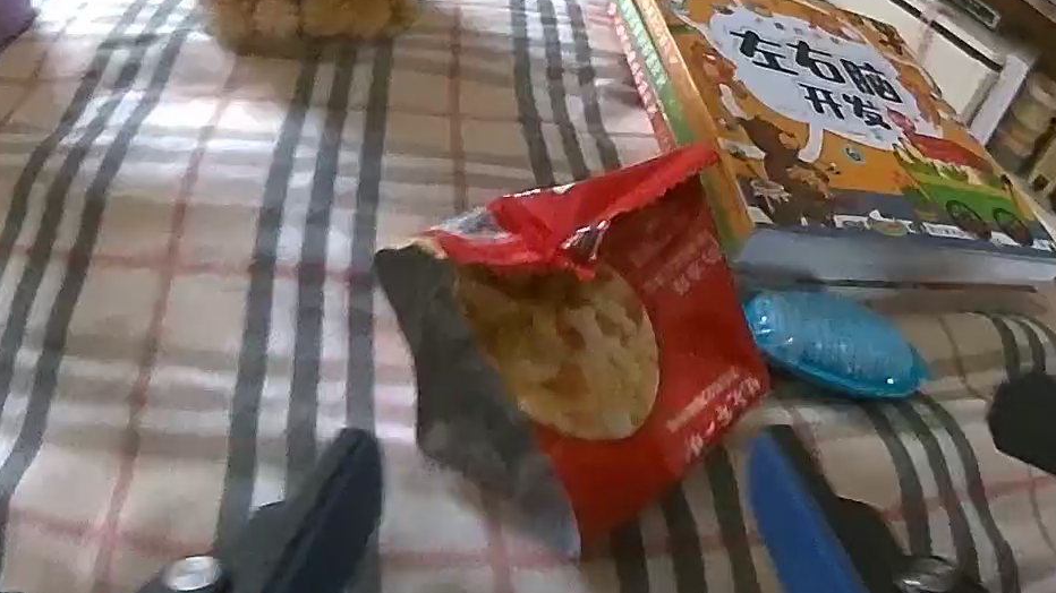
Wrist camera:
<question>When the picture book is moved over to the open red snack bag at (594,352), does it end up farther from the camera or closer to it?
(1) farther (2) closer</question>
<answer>2</answer>
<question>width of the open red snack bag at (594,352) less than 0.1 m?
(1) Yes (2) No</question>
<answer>1</answer>
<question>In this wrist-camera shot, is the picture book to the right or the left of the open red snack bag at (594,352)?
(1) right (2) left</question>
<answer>1</answer>
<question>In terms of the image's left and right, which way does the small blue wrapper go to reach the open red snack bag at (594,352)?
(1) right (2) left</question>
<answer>2</answer>
